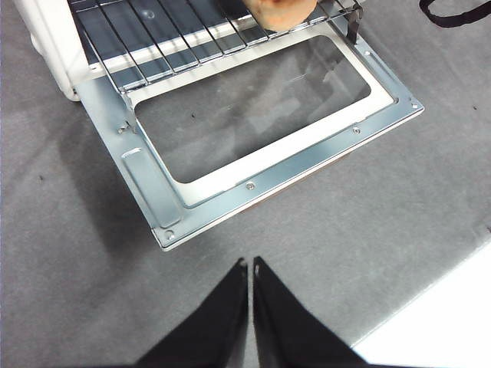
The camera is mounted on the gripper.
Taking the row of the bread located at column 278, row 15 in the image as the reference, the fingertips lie below it.
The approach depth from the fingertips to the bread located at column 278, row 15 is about 9.0 inches.
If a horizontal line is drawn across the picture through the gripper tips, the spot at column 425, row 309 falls below it.
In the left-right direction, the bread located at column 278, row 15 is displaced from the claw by 1.0 inches right.
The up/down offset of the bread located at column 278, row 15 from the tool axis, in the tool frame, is 4.1 inches up.
